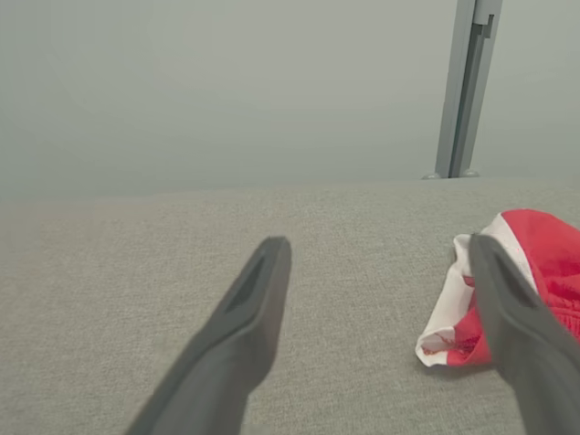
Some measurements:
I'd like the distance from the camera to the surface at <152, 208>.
About 42 cm
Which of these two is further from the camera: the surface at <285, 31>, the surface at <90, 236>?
The surface at <285, 31>
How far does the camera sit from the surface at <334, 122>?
About 71 cm
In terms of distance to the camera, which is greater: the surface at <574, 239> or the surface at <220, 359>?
The surface at <574, 239>
